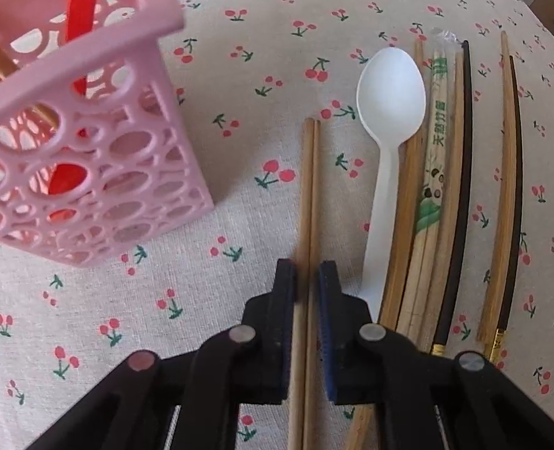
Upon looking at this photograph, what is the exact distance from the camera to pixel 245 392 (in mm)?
69

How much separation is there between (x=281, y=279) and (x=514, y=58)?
242 mm

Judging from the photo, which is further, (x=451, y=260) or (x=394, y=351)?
(x=451, y=260)

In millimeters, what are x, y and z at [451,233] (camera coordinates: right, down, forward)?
(79, 5, 132)

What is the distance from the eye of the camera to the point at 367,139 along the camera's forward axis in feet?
0.482

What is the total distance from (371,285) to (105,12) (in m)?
0.147

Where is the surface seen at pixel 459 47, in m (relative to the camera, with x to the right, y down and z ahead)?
(0.125, -0.120, 0.171)

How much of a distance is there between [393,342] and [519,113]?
18.0 centimetres

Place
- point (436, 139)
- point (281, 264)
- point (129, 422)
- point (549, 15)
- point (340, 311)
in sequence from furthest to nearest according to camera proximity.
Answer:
point (549, 15) > point (436, 139) > point (281, 264) > point (340, 311) > point (129, 422)

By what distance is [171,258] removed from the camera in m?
0.128

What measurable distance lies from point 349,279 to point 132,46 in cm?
11.5

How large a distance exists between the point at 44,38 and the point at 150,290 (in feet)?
0.348

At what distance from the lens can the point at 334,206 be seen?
137mm

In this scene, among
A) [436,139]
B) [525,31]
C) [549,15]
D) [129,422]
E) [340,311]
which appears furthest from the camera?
[549,15]

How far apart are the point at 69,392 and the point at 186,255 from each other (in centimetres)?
8.8

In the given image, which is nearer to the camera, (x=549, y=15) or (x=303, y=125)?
(x=303, y=125)

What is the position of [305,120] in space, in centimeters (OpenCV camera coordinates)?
(1.3, -4.9, 14.6)

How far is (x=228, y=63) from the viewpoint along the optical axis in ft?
0.503

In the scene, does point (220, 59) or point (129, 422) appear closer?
point (129, 422)

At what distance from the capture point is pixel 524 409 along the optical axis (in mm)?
45

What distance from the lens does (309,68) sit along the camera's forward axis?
0.156 m

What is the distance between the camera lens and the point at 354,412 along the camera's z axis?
0.379ft

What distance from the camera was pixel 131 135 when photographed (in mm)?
63
